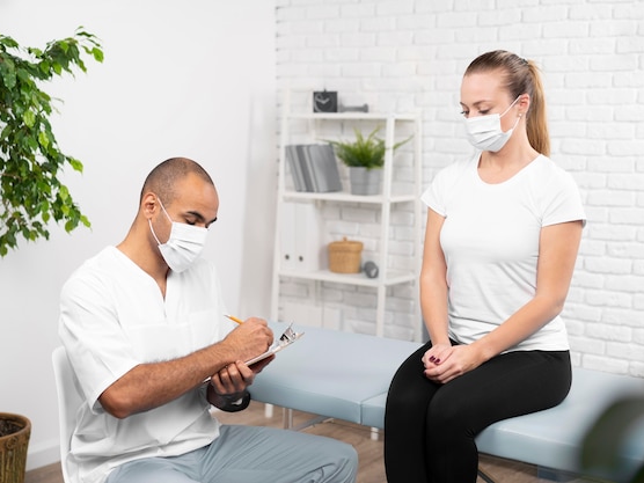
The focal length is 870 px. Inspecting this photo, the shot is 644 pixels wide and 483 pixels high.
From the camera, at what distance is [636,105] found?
3.05m

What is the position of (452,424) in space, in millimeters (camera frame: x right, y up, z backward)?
(269, -377, -1797)

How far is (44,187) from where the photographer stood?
97.2 inches

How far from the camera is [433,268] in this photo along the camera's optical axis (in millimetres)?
2130

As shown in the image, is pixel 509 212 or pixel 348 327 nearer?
pixel 509 212

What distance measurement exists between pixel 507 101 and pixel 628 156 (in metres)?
1.24

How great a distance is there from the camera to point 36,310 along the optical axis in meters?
3.02

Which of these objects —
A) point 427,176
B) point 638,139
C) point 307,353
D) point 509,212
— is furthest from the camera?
point 427,176

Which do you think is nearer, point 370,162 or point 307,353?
point 307,353

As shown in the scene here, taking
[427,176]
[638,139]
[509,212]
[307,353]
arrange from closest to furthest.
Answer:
[509,212] < [307,353] < [638,139] < [427,176]

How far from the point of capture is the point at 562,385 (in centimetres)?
194

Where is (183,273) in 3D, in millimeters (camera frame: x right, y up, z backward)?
(-309, -72, -1948)

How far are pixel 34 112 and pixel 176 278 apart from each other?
812 mm

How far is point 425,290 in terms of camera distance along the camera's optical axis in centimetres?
213

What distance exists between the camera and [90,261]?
1793mm

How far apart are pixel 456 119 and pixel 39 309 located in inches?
68.8

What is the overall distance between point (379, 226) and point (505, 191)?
1.82 metres

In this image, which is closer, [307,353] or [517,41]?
[307,353]

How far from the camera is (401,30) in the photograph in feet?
12.0

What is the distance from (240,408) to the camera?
1987 mm

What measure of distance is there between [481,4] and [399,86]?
48 centimetres

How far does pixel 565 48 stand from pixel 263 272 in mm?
1689

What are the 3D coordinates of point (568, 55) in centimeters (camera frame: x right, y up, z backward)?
(90, 68, -318)
